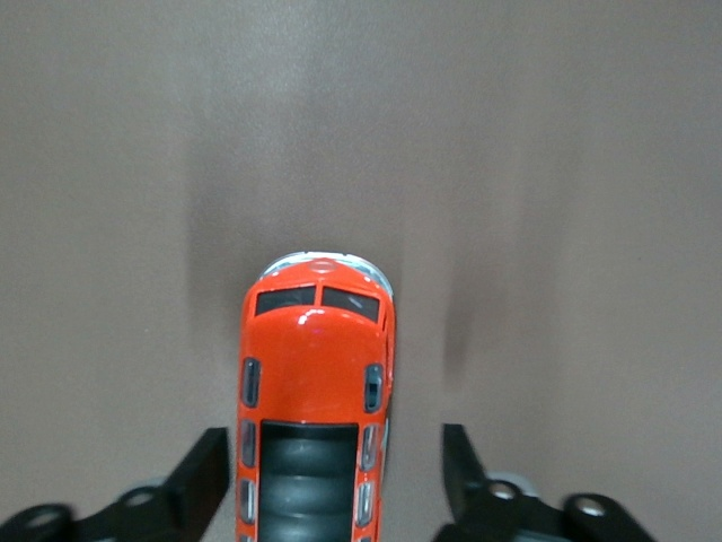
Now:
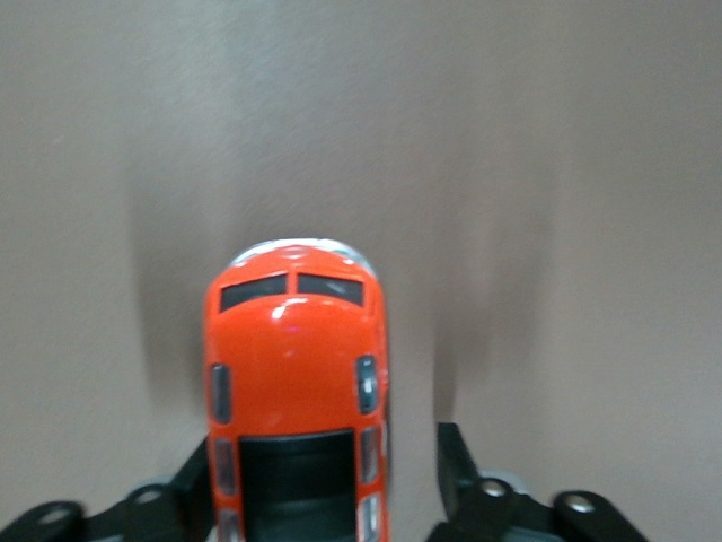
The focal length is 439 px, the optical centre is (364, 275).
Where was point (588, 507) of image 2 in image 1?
on the gripper
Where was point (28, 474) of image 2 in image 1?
out of view
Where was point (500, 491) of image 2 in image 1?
on the gripper
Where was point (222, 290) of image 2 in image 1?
moved
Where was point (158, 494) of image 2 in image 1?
on the gripper
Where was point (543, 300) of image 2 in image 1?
out of view
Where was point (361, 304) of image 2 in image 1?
moved
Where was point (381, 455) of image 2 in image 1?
moved
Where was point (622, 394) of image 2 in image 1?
out of view
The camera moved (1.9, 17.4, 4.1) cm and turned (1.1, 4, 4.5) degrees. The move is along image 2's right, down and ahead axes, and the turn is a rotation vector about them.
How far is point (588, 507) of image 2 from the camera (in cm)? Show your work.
In image 1: it moves with the camera, so can't triangulate
Estimated depth ≈ 9.8 cm
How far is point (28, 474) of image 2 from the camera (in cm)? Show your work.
In image 1: out of view, so can't triangulate
Estimated depth ≈ 14.0 cm
